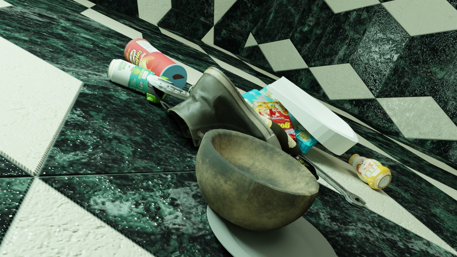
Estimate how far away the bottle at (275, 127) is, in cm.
69.1
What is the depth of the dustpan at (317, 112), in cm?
85.7
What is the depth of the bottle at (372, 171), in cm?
83.9
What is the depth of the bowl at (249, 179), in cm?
43.1
